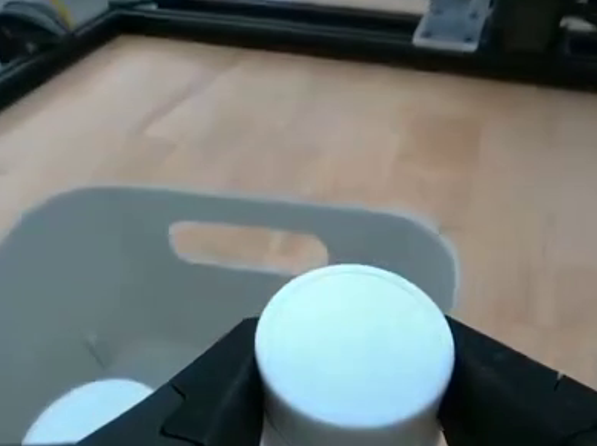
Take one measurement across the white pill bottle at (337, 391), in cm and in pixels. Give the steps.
Actual size ≈ 2.8 cm
Edge pixels: (265, 390), (443, 393)
Size in pixels = √((443 - 265)² + (393 - 390)²) = 178 px
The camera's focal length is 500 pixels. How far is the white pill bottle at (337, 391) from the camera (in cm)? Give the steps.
Distance = focal length · actual size / size in pixels = 500 · 2.8 / 178 = 7.9 cm
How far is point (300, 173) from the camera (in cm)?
29.7
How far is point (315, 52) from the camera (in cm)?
40.8
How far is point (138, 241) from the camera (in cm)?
17.2
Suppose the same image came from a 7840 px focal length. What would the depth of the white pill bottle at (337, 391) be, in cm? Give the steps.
Distance = focal length · actual size / size in pixels = 7840 · 2.8 / 178 = 123.3 cm
